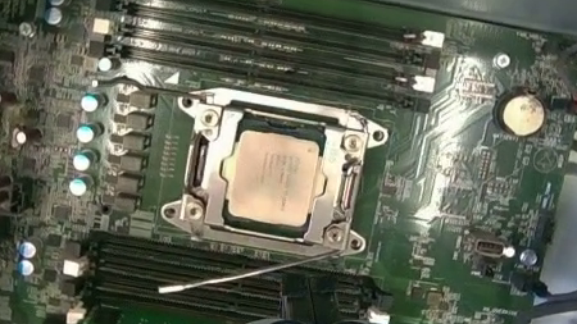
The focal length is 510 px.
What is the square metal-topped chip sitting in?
The metal-framed processor socket
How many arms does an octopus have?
An octopus has eight arms.
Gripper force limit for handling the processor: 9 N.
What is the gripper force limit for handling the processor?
The gripper force limit is 9 N.
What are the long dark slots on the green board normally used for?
Holding memory modules
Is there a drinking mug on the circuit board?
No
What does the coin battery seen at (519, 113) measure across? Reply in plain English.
My estimate is 2.5 centimeters.
